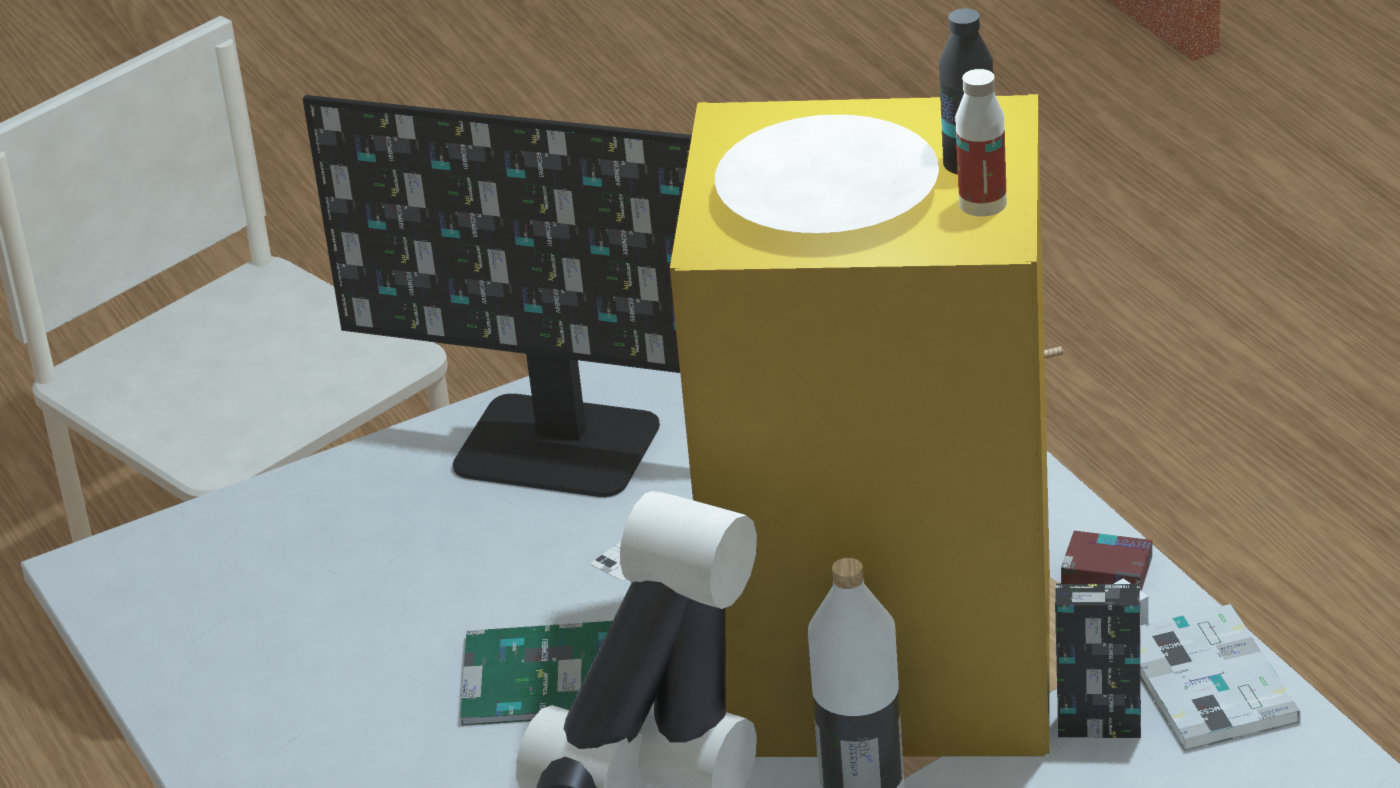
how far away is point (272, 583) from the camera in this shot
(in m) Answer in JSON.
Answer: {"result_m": 3.95}
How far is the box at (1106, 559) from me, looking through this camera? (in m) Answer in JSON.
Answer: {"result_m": 3.82}
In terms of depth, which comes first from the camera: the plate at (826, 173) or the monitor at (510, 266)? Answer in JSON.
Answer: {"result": "plate"}
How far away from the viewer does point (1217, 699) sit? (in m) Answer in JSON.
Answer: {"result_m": 3.62}
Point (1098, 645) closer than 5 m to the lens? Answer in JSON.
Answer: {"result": true}
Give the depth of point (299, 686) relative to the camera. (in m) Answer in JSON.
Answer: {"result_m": 3.79}
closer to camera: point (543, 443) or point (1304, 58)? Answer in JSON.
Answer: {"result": "point (543, 443)"}
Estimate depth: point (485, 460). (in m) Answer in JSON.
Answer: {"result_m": 4.10}
